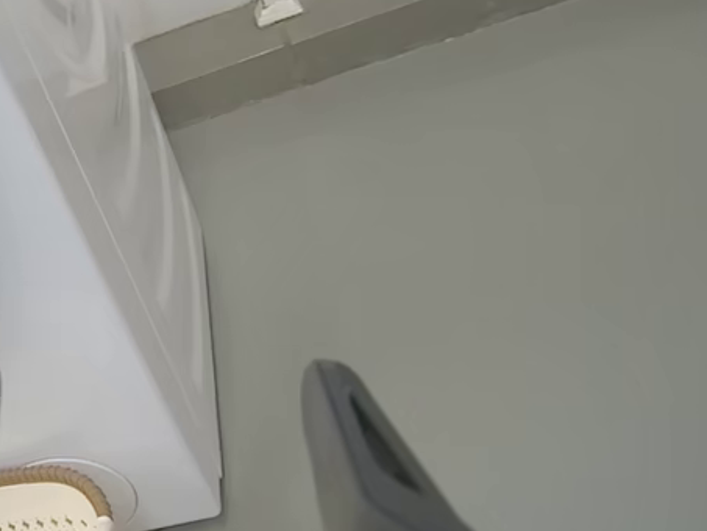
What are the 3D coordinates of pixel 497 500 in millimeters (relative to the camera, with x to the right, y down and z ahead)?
(104, 179, 624)

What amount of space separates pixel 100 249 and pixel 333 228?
1.652 feet

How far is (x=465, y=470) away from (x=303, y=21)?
0.884 meters

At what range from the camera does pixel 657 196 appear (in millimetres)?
880

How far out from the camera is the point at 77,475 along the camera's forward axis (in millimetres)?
506

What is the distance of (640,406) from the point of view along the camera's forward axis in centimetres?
67.3

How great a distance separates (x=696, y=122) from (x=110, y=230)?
70.4 centimetres

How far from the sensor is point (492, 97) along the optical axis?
1.113 m

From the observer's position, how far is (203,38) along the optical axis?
1.361 meters

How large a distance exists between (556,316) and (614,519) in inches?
8.45

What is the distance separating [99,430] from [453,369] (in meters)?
0.339

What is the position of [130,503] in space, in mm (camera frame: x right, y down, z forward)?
(-174, 190, 582)

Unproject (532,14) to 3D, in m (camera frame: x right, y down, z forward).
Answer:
(0.249, -0.369, 1.283)

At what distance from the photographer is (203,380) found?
69.3 cm

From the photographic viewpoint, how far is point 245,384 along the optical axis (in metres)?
0.764

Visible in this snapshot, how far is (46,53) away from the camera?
458mm

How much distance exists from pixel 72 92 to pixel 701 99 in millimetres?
756

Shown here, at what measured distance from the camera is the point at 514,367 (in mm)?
729
